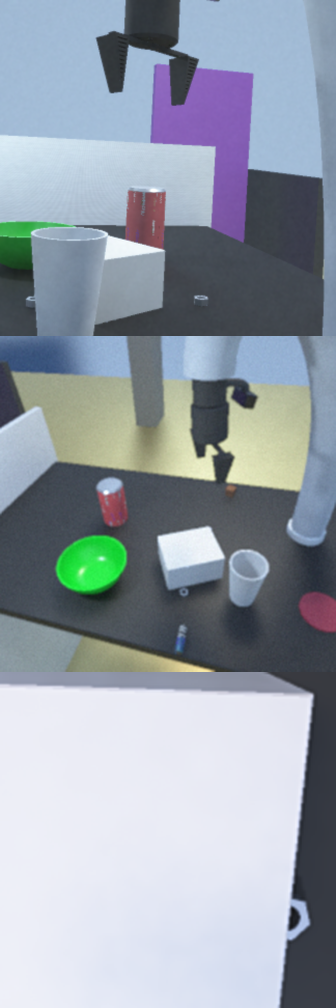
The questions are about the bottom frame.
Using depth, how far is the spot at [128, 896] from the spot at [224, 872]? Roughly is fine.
3 cm
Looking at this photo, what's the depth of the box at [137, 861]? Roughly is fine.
31 cm
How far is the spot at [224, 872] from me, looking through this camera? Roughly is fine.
31 cm
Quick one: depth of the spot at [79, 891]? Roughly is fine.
31 cm
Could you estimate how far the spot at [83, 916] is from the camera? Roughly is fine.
31 cm
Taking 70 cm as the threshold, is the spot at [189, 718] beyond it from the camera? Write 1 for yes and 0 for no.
0
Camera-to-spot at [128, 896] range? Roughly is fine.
31 cm
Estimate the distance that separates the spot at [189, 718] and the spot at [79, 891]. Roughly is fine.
6 cm
